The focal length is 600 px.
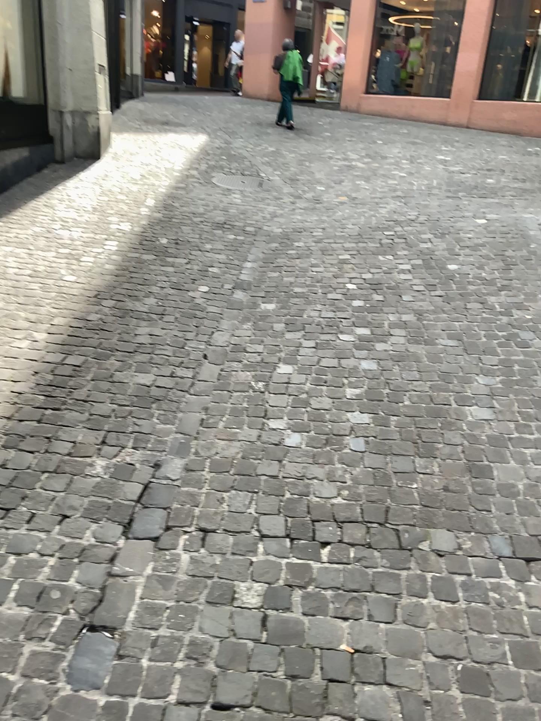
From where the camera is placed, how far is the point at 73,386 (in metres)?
2.90

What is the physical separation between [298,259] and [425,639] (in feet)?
11.1

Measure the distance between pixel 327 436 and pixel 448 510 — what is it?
62 cm

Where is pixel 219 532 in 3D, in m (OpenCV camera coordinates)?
(-0.17, 0.63, 2.09)

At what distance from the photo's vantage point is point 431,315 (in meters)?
3.74

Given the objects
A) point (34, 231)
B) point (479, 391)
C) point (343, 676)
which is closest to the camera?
point (343, 676)

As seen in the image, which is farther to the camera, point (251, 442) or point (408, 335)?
point (408, 335)

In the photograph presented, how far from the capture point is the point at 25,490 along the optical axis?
2213mm

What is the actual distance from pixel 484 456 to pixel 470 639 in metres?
0.91

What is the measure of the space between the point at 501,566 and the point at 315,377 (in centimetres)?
135

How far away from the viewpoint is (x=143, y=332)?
3480 mm

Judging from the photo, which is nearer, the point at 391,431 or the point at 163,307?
the point at 391,431

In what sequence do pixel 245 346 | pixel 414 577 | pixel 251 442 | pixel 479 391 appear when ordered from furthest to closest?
1. pixel 245 346
2. pixel 479 391
3. pixel 251 442
4. pixel 414 577

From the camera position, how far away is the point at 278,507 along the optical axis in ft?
7.27

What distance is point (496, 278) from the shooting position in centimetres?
426

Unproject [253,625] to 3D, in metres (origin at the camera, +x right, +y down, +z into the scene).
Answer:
(-0.05, 0.80, 1.75)

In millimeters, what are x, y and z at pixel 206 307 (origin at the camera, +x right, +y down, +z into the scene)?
(-410, -293, 3852)

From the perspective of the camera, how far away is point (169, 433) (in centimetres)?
261

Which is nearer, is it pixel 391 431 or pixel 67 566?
pixel 67 566

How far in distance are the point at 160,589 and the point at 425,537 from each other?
911 millimetres

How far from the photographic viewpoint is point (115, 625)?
1738mm

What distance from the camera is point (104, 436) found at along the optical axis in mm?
2557

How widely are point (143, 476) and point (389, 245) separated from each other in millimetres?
3323
